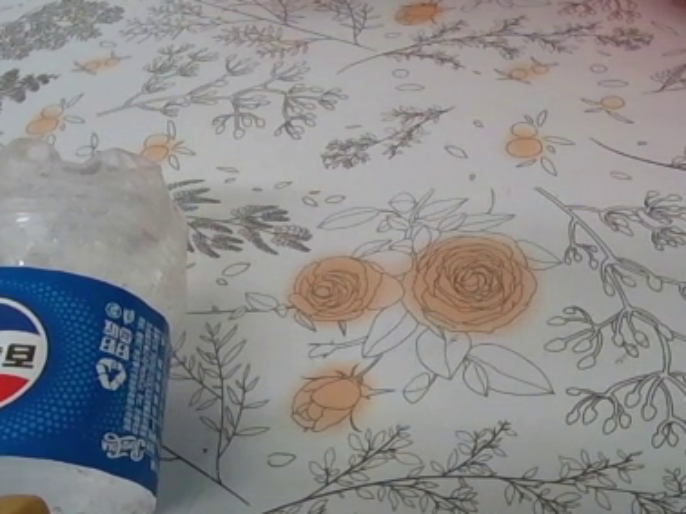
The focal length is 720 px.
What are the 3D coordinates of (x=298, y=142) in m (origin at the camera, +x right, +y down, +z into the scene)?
(-0.016, -0.043, 0.273)

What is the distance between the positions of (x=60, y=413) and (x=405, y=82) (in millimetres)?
195

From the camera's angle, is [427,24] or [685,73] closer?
[685,73]

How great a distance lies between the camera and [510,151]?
0.825ft

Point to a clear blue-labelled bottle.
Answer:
(22,398)

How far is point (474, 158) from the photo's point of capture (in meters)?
0.252

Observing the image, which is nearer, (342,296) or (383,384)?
(383,384)

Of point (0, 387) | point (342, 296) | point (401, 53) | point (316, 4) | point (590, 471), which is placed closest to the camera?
point (0, 387)

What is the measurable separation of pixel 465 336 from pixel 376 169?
8.0 centimetres

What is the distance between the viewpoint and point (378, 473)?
0.177 m

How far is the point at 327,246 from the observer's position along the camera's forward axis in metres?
0.234

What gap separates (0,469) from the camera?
0.135m

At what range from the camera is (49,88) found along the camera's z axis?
1.066 feet

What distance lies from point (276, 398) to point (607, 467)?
3.47 inches

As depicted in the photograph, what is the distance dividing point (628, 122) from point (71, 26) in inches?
10.50

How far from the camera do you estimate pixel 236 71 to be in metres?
0.312

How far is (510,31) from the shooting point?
0.305 meters

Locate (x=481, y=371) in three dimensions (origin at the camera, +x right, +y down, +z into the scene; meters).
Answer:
(0.038, 0.031, 0.192)
